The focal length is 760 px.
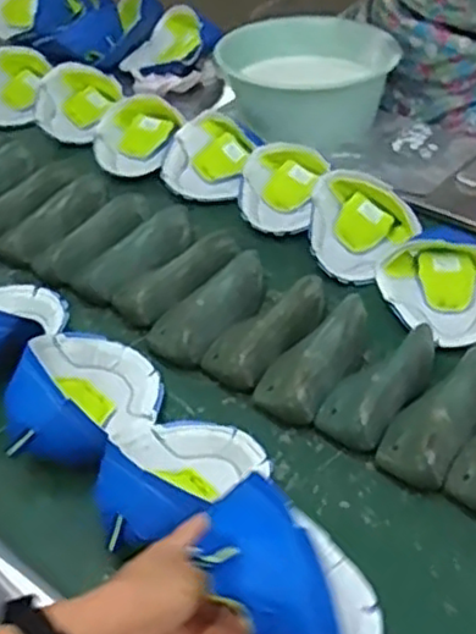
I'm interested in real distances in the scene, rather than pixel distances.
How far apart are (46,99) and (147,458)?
890 millimetres

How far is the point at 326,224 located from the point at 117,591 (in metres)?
0.716

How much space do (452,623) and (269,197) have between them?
72.6 centimetres

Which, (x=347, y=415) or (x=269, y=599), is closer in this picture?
(x=269, y=599)

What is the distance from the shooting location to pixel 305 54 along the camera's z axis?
142.5 centimetres

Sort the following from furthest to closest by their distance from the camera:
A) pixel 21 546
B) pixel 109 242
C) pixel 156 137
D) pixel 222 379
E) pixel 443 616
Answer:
pixel 156 137, pixel 109 242, pixel 222 379, pixel 21 546, pixel 443 616

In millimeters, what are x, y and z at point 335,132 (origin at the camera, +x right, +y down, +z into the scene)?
(175, -328, 1382)

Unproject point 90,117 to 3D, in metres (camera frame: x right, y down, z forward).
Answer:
(-0.266, -0.360, 1.452)

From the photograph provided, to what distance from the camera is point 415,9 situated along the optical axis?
4.525 feet

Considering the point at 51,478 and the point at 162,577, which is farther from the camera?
the point at 51,478

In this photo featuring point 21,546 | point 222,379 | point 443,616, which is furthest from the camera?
point 222,379

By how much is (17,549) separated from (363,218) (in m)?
0.658

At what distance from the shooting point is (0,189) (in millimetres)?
1252

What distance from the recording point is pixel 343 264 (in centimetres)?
107.9

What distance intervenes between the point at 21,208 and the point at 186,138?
11.92 inches

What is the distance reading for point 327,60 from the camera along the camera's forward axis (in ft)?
4.621

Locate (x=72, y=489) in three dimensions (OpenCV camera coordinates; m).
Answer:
(-0.165, 0.173, 0.759)

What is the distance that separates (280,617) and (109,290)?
64.7 cm

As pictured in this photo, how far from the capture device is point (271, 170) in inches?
47.53

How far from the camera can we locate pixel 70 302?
102.0 cm

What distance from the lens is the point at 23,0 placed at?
5.742 feet

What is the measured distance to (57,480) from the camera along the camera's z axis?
30.00 inches

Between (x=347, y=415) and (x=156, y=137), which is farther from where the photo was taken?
(x=156, y=137)
